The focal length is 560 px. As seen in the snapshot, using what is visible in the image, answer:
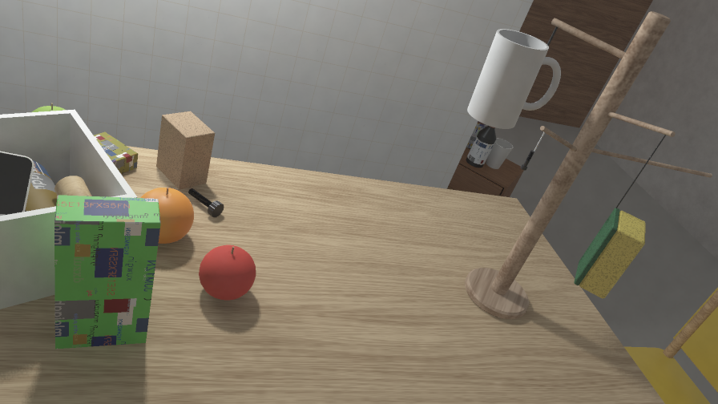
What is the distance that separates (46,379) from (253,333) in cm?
21.9

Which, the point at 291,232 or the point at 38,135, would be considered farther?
the point at 291,232

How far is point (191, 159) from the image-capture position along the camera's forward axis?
2.748 ft

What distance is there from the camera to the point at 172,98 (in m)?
1.17

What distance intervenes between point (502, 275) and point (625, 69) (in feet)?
1.11

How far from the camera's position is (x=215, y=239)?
0.79m

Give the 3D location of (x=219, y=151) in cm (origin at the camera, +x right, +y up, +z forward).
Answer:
(-31.8, 11.4, 126.9)

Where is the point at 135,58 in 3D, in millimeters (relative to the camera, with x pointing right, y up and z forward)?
(-441, 285, 1105)

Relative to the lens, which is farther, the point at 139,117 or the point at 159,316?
the point at 139,117

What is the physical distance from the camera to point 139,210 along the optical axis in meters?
0.53

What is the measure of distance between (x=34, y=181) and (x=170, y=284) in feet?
0.65

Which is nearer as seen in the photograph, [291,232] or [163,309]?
[163,309]

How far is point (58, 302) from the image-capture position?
545mm

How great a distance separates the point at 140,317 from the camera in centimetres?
59.2

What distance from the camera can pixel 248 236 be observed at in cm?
81.6

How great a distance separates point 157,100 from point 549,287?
0.85m

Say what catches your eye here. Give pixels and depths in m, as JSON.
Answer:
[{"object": "sponge", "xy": [611, 252], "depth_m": 0.626}, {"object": "box", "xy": [184, 149], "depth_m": 0.817}, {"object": "bolt", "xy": [211, 206], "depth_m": 0.816}]

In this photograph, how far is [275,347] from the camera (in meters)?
0.67
